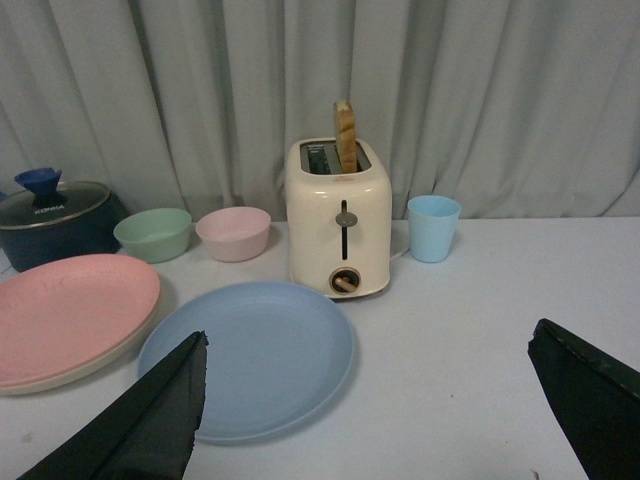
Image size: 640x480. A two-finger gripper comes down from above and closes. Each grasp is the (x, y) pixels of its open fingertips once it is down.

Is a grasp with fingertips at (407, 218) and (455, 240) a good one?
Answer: No

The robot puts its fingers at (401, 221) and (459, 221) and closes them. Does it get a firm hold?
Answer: Yes

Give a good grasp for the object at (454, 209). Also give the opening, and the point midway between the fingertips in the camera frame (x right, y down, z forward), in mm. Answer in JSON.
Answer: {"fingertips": [[401, 219], [462, 227]], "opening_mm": 90, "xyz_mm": [165, -33, 594]}

